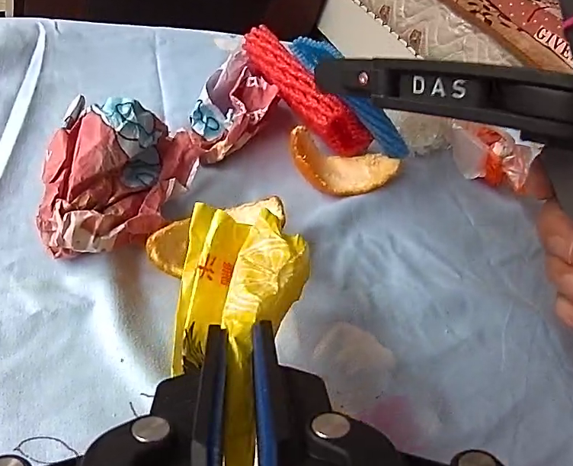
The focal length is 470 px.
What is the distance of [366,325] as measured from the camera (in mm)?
219

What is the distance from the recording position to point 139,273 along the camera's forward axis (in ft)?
0.652

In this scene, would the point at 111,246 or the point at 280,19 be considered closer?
the point at 111,246

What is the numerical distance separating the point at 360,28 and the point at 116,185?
1.263 m

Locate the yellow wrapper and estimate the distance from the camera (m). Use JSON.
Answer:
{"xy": [235, 267], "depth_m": 0.137}

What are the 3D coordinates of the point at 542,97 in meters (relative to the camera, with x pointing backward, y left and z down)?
(-0.125, -0.080, -0.041)

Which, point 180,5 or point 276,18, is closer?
point 180,5

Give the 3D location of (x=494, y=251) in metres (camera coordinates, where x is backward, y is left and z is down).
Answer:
(-0.295, -0.141, 0.013)

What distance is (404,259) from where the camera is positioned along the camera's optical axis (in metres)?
0.260

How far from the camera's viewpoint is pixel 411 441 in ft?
0.601

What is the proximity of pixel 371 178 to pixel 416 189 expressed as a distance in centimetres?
4.3

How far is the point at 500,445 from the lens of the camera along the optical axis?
0.632ft

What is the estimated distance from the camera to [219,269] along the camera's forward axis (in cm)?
14.0

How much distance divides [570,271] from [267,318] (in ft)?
0.397

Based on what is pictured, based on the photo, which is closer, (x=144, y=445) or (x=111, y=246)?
(x=144, y=445)

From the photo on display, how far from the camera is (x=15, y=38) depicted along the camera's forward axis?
268mm

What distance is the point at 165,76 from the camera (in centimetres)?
30.6

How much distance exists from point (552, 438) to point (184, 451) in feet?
0.703
